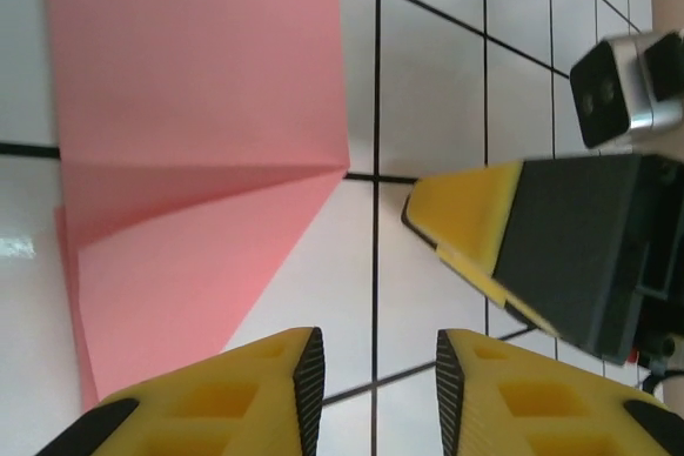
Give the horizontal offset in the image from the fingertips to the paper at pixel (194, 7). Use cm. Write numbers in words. left by seven centimetres
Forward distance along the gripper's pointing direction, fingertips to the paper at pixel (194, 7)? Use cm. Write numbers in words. eleven centimetres
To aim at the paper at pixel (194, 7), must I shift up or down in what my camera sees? up
